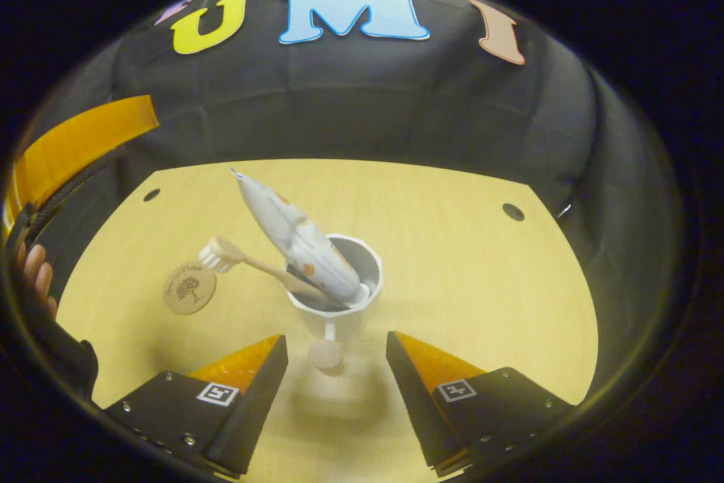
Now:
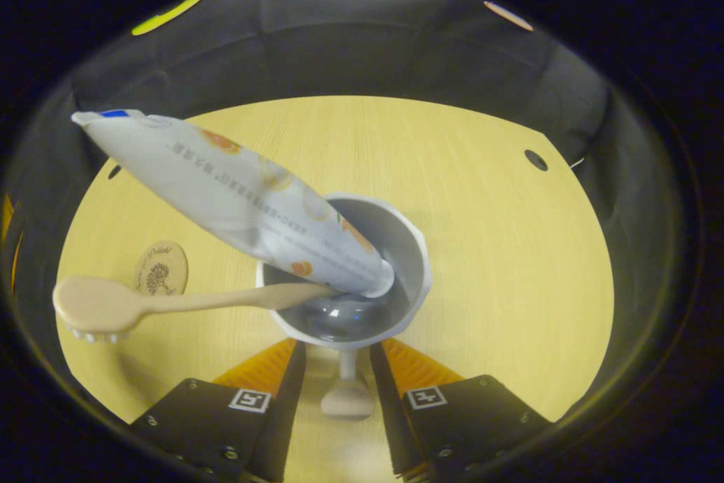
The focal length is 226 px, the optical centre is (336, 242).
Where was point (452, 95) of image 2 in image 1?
[445, 156]
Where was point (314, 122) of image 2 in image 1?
[327, 182]
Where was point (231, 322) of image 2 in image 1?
[246, 324]
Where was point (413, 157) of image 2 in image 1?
[400, 213]
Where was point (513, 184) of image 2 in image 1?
[485, 232]
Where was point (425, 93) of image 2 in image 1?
[422, 156]
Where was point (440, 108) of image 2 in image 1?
[431, 170]
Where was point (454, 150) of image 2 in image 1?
[436, 207]
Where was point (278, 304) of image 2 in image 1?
[292, 290]
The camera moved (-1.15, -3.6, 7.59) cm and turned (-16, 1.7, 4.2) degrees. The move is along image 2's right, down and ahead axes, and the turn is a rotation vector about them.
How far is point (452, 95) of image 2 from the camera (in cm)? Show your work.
Same point in image 1: (445, 156)
Lens distortion: too large to triangulate
Estimated depth ≈ 36.0 cm
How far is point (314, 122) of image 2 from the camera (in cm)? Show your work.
Same point in image 1: (327, 182)
Lens distortion: too large to triangulate
Estimated depth ≈ 30.2 cm
